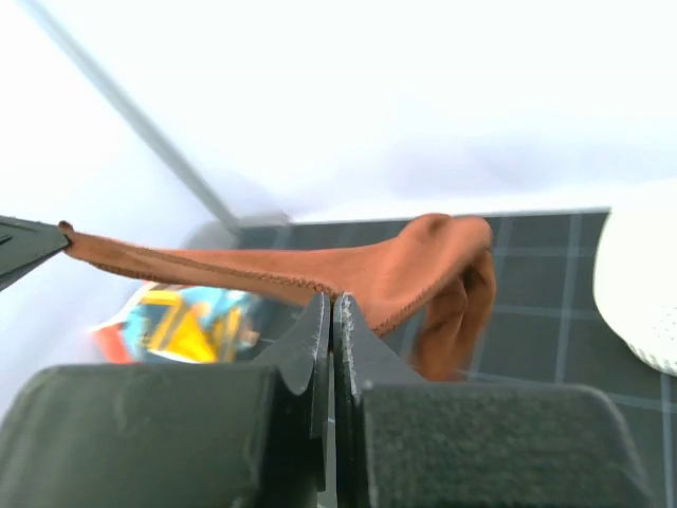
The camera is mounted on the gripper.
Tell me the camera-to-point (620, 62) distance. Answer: 48.8 centimeters or so.
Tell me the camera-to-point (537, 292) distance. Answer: 60.2 centimeters or so.
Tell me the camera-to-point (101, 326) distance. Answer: 83.0 centimeters or so.
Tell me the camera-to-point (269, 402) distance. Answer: 3.7 centimeters or so.
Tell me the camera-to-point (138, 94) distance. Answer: 85.3 centimeters or so.
